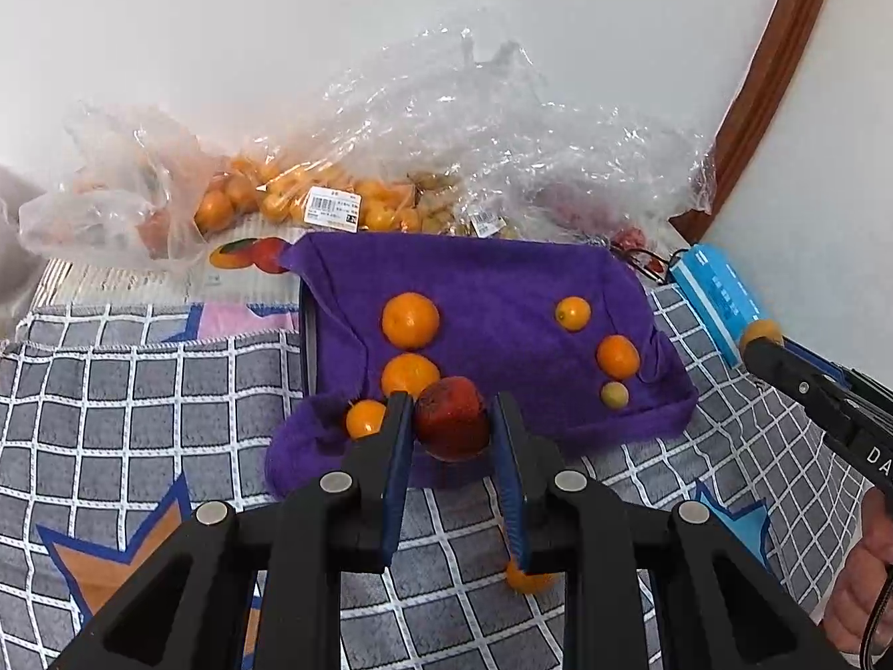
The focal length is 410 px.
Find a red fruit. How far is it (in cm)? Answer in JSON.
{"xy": [451, 427], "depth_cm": 10.8}
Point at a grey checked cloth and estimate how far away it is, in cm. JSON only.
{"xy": [437, 626], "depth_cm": 18.6}
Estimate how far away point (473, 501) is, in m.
0.254
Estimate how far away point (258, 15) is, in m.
0.301
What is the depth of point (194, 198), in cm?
28.8
